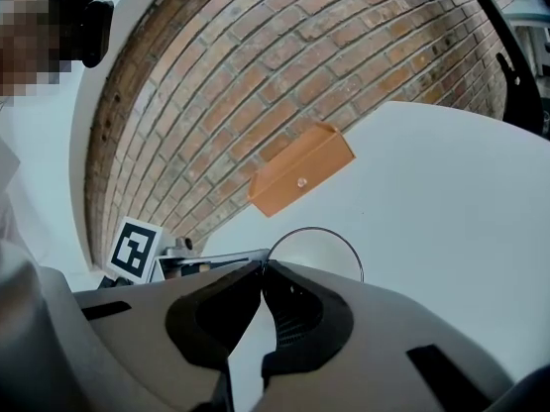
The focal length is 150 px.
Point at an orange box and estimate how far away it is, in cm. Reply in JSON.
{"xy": [301, 169], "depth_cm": 29.5}
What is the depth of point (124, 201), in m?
0.585
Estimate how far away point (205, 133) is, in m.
0.411
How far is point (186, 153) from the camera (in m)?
0.445
